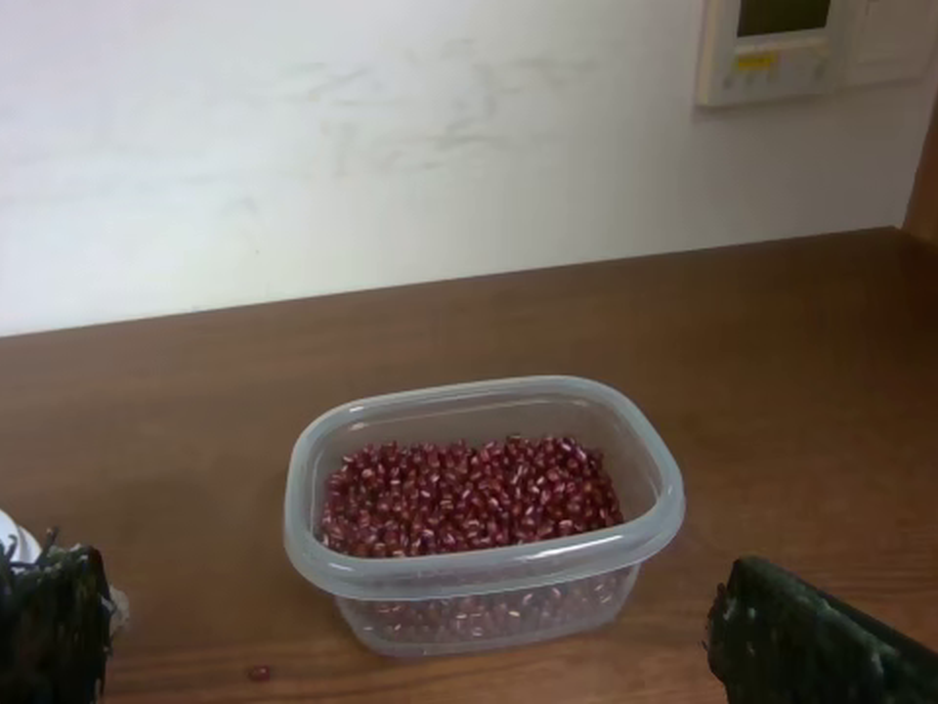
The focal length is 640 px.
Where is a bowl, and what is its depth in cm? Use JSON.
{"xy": [411, 599], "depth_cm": 22.3}
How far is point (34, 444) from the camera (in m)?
0.44
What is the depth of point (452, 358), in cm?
49.6
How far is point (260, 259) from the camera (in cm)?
60.2
